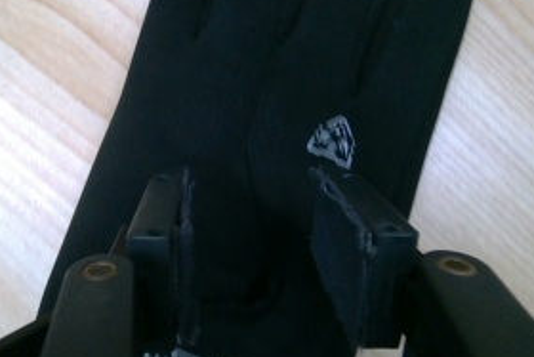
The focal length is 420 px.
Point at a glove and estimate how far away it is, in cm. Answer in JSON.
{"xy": [300, 39], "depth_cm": 12.2}
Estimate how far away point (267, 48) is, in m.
0.12
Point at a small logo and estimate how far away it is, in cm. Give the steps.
Position in the image: (330, 144)
Edge pixels: (316, 129), (353, 146)
Apparent span = sqrt((353 - 316)^2 + (146 - 129)^2) = 41 px
True span ≈ 1.1 cm
Depth = focal length * true span / apparent span = 420 * 1.1 / 41 = 11.3 cm
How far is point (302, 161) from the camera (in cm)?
11.9
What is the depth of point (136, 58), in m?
0.14
